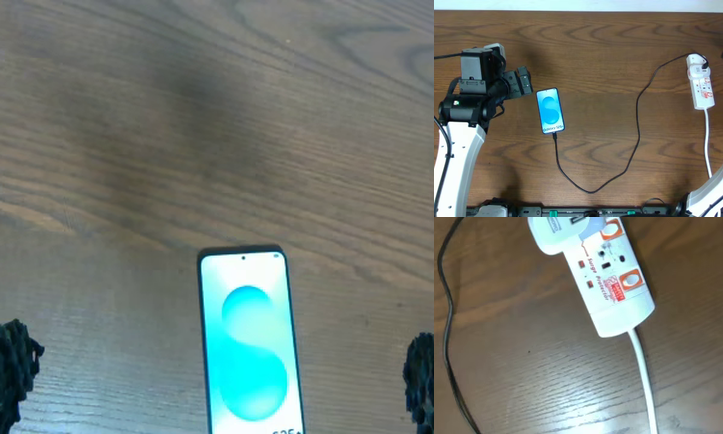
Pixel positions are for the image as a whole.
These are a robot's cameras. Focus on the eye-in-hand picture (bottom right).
I'm trying to tell which is farther from the camera, the white adapter at pixel [552, 226] or point [562, 310]. Answer in a sentence.
I think point [562, 310].
Which is closest to the camera between point [695, 428] and point [625, 249]? Answer in a sentence.
The closer one is point [625, 249].
What's the distance to point [467, 268] from the camera position? Use cm. Answer in a sentence.
Point [467, 268] sits about 36.0 cm away.
